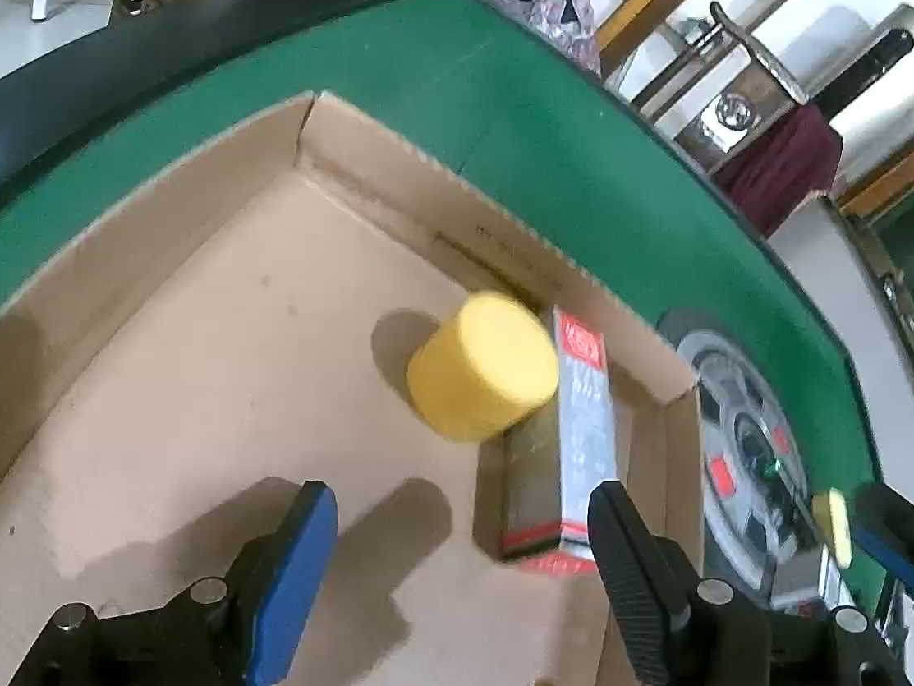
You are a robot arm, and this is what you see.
1. Would a 22 mm slot accommodate the yellow cylinder widthwise?
No.
2. For the log: distance between the yellow cylinder at pixel (483, 376) and the cardboard box at pixel (128, 333)? [mm]
100 mm.
3. Which is nearer to us in this shot, the long grey carton or the cardboard box?
The cardboard box.
